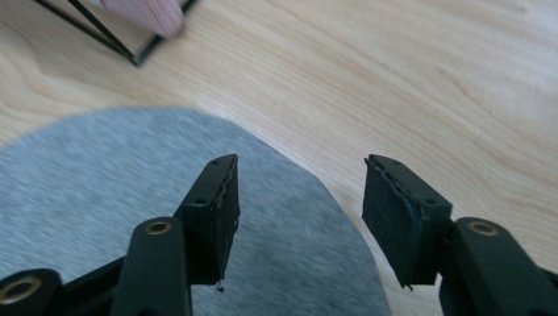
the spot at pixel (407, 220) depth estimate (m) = 0.073
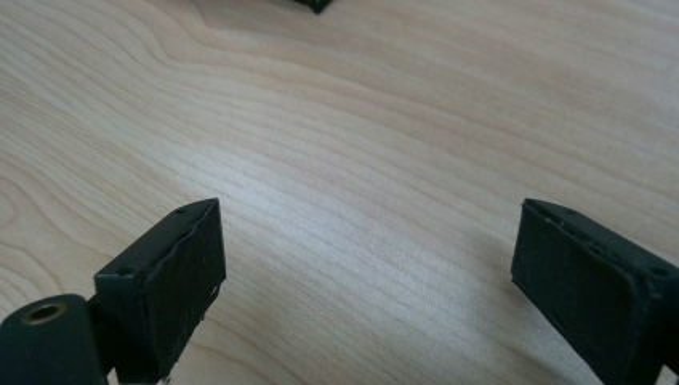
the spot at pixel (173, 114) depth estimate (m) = 0.149
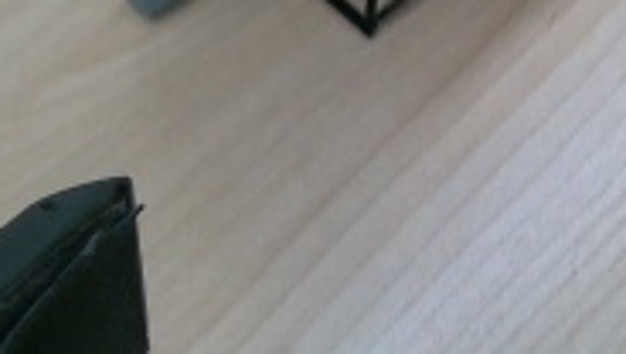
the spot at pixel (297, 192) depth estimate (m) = 0.218
